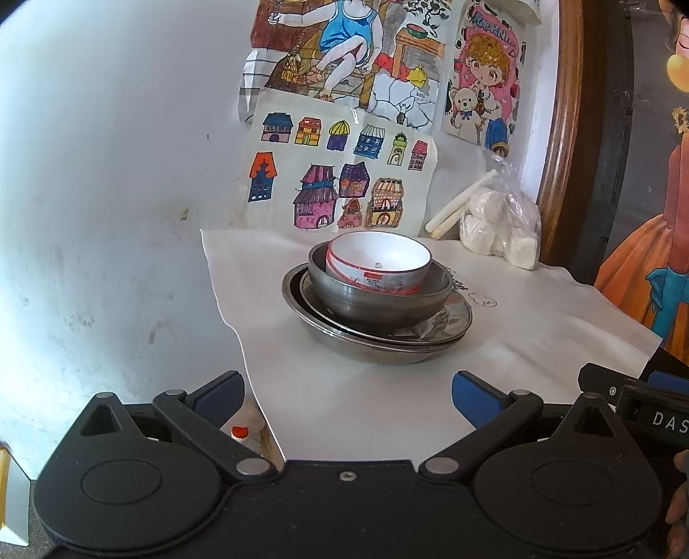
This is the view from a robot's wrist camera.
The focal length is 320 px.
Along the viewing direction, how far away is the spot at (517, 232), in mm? The spot at (517, 232) sits about 593 mm away.
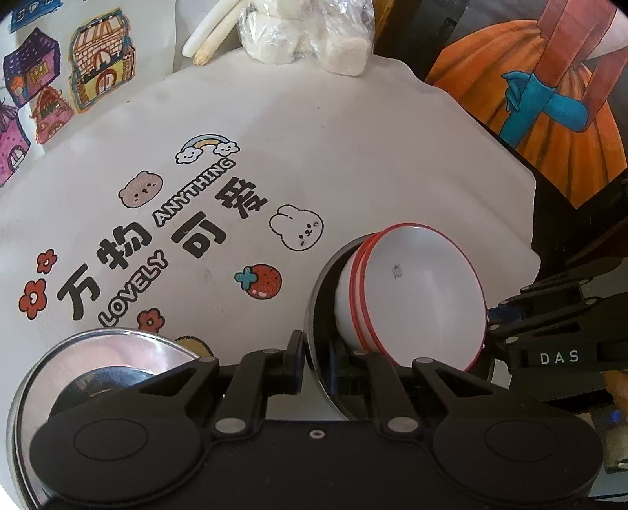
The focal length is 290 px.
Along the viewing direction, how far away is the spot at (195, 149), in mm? The spot at (195, 149) sits about 231 mm away.
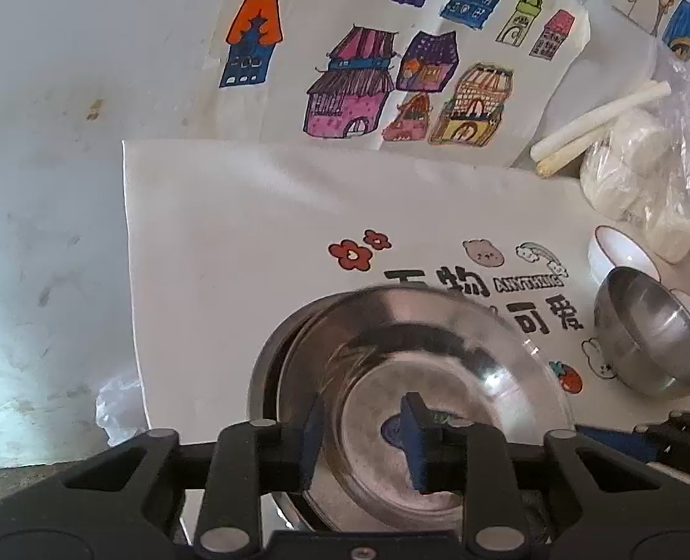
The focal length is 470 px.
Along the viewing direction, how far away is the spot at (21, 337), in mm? The spot at (21, 337) sits about 445 mm away.
